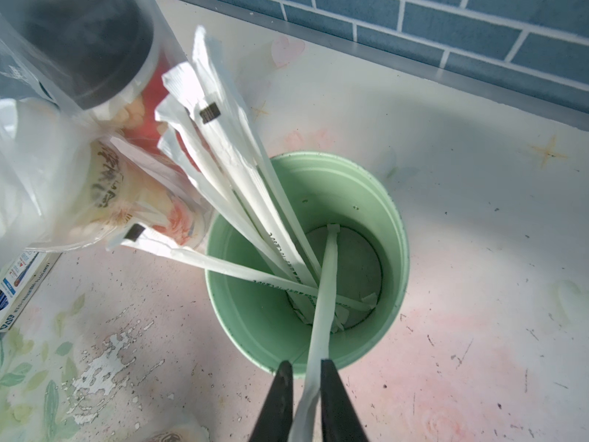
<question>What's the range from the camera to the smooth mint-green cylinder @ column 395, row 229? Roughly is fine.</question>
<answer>Around 13 cm</answer>
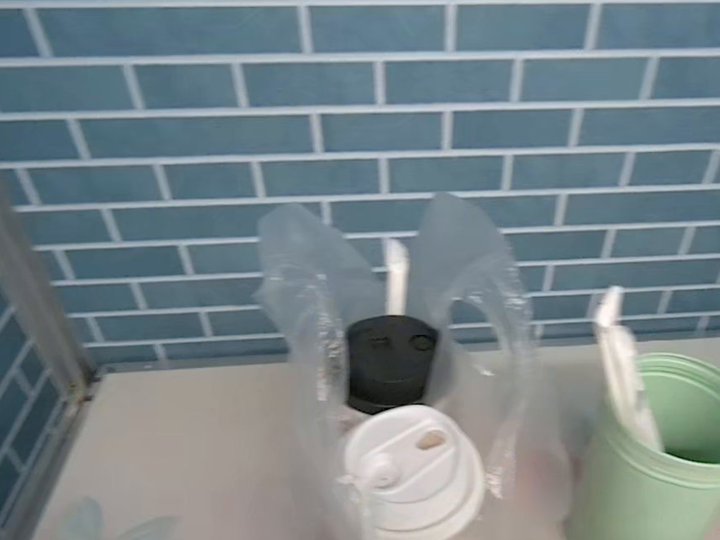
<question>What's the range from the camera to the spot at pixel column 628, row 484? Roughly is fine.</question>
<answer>Around 35 cm</answer>
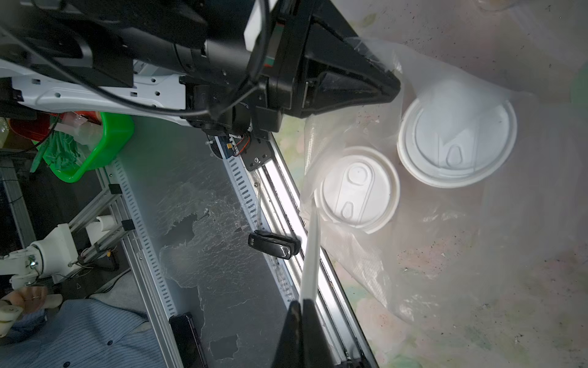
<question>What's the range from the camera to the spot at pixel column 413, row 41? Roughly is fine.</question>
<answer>Around 34 cm</answer>
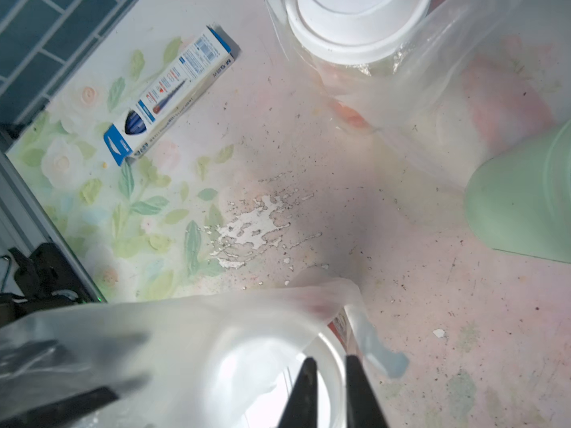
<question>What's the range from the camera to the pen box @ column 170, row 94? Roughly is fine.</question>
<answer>Around 37 cm</answer>
